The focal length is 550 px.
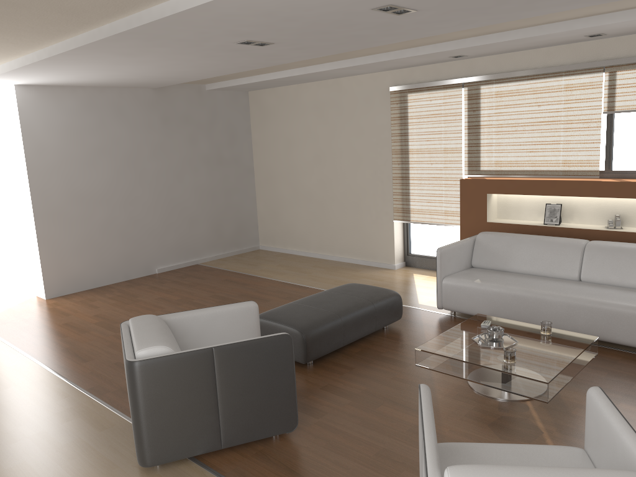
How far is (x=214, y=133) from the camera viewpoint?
26.9ft

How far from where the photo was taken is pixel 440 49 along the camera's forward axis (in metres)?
5.38

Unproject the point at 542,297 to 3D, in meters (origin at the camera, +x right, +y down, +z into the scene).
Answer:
(1.87, 0.49, 4.58)

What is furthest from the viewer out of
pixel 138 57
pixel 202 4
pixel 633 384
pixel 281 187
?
pixel 281 187

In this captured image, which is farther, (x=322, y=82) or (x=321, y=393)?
(x=322, y=82)

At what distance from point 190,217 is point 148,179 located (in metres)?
0.86

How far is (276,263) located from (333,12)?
4.85 metres

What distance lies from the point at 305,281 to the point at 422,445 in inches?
190

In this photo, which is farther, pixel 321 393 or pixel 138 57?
pixel 138 57

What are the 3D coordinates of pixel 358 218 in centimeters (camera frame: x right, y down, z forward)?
(55, -27, 750)

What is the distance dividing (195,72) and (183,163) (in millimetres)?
2120

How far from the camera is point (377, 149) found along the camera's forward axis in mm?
7082

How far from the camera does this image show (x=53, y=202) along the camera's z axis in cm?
660

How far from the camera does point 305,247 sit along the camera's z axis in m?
8.31

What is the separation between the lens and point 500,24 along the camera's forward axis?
180 inches

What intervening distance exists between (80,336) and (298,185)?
12.9 feet

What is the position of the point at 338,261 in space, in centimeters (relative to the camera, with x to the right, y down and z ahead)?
(29, 33, 782)

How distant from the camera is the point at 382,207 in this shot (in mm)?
7181

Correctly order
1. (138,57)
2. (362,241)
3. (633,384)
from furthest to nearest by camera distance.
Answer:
(362,241)
(138,57)
(633,384)

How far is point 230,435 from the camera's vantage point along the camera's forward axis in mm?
3107

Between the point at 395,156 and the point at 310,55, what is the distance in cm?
211

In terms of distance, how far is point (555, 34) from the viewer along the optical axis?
15.5ft

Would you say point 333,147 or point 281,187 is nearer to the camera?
point 333,147
